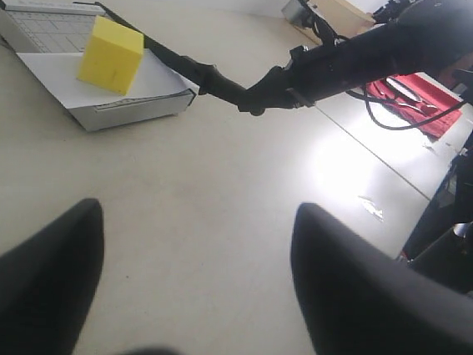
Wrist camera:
The bright yellow matte cube appears at a camera distance of 461 mm.
The paper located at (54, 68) is located 398 mm from the end effector's fingertips.
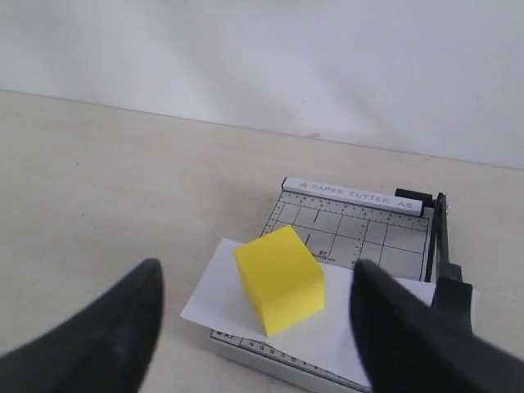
The paper located at (321, 341) appears at a camera distance of 359 mm.
The small grey cutter board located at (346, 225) is located 349 mm from the end effector's fingertips.
